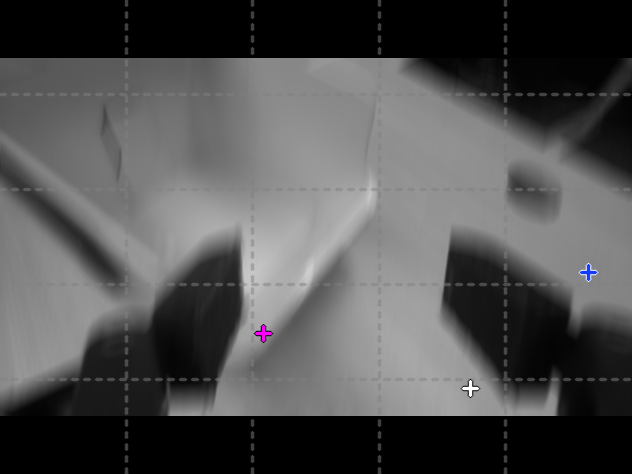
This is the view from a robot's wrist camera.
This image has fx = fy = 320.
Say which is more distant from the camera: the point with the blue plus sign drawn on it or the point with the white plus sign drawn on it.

the point with the blue plus sign drawn on it

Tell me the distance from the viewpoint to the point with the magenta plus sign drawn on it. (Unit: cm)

14.2 centimetres

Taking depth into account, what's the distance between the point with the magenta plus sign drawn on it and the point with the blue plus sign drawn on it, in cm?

26.0 centimetres

